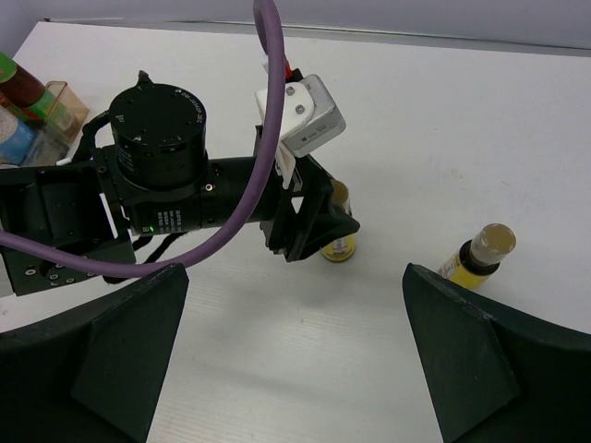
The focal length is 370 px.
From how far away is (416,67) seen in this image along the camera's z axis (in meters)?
0.58

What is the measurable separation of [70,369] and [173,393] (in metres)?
0.40

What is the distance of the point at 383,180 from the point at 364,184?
0.03 meters

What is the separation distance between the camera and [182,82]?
63.6 cm

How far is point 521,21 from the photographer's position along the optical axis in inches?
22.72

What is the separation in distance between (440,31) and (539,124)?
0.806 feet

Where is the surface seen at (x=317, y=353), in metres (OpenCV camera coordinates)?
(0.029, 0.155, 0.421)

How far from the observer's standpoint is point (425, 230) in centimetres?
46.4

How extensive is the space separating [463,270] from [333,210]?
0.14 m

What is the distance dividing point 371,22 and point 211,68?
297mm

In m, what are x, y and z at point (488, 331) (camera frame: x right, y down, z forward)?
(0.044, 0.025, 0.080)

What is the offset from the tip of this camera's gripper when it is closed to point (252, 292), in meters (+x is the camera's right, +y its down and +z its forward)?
(-0.050, 0.070, 0.313)

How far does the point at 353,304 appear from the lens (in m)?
0.44

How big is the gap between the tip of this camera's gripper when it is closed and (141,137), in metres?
0.12

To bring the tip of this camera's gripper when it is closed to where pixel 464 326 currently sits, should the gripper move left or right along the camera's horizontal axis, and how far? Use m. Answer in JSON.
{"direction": "right", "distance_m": 0.044}

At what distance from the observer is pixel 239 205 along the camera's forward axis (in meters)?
0.20

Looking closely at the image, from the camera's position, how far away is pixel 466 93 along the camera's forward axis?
54.4 cm

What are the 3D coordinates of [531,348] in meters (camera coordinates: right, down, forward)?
(0.044, 0.023, 0.066)

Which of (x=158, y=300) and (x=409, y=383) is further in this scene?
(x=409, y=383)

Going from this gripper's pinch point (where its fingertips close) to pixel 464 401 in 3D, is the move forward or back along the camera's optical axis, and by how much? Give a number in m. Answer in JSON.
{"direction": "back", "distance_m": 0.056}

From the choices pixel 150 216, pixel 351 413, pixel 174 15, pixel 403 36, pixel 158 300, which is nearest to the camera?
pixel 158 300

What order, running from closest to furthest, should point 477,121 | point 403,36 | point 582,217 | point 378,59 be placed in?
point 582,217 → point 477,121 → point 378,59 → point 403,36

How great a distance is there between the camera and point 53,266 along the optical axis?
231mm

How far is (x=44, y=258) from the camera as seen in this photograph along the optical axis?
0.700 ft

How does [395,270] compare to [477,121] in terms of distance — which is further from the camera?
[477,121]

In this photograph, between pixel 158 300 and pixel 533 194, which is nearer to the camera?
pixel 158 300

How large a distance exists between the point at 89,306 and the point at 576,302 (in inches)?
19.29
